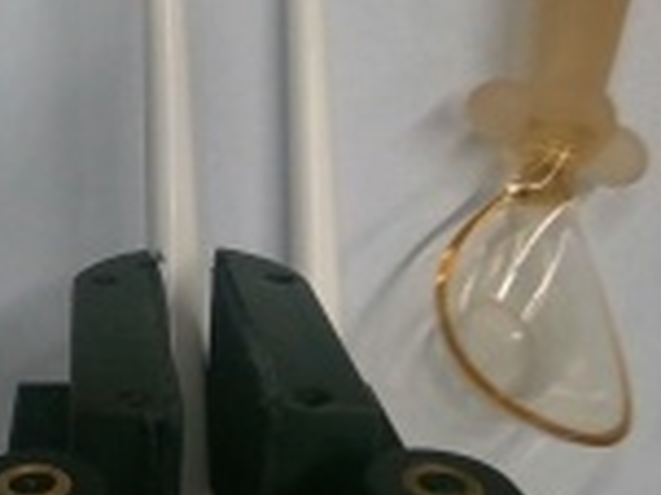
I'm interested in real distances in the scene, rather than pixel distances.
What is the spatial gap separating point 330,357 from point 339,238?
5.6cm

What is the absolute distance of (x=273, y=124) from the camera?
0.148m

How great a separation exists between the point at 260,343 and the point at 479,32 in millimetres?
99

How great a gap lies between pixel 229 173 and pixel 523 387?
0.165 ft

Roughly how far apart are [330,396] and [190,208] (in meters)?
0.060

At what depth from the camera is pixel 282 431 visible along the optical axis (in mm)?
77

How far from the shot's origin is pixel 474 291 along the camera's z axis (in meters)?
0.145

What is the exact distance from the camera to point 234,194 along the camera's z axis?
0.456 ft

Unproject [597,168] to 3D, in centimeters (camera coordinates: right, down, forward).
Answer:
(3.8, -1.1, 15.3)

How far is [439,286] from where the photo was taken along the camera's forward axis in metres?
0.143

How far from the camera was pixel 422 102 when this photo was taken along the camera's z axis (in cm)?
15.9

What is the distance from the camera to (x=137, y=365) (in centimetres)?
8.1

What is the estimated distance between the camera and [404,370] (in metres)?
0.135

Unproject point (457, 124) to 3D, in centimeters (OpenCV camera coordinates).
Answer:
(1.9, -1.9, 15.9)

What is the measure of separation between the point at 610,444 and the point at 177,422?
0.266 ft

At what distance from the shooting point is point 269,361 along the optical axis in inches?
3.30

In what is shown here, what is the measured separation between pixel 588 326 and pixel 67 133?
0.263ft

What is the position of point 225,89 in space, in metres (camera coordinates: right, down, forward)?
(-0.016, -0.024, 0.147)
